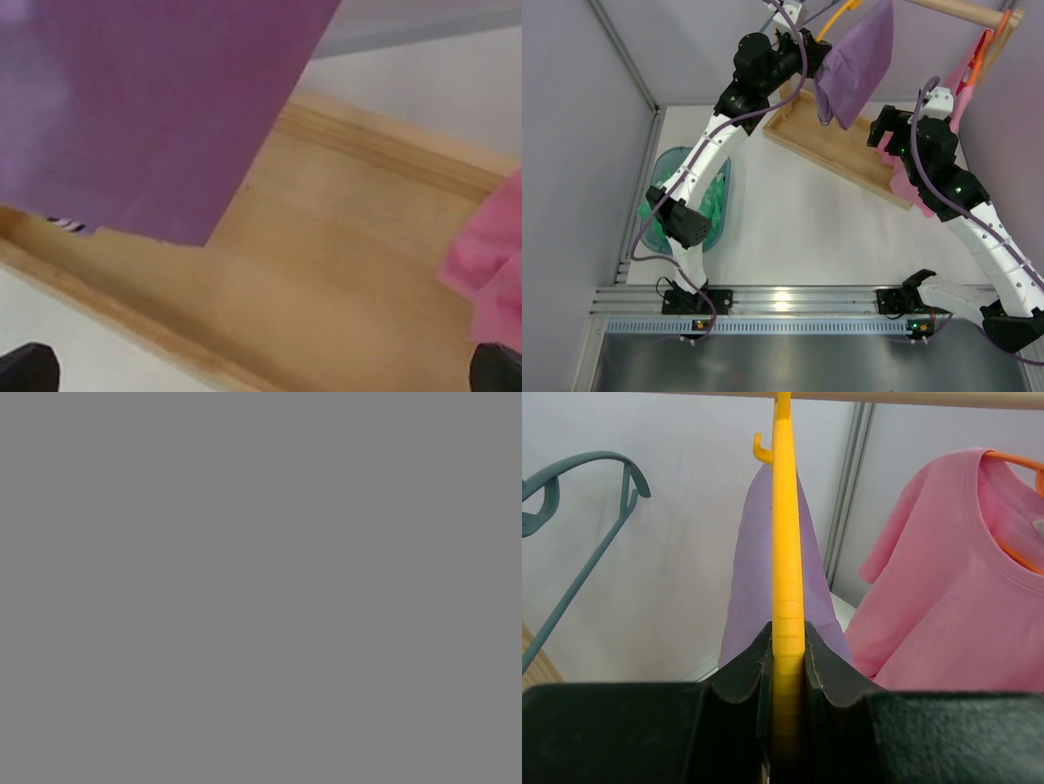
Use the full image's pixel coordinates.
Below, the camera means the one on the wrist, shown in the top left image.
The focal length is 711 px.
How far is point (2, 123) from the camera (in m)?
0.238
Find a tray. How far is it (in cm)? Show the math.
Position in the image: (333, 291)
Endpoints: (219, 387), (366, 113)
Apparent span = √((366 - 219)² + (387 - 113)²) = 311 px
Real span ≈ 23.7 cm
Distance = focal length · real span / apparent span = 711 · 23.7 / 311 = 54.2 cm
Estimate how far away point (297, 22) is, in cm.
31.4
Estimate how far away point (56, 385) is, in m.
0.150
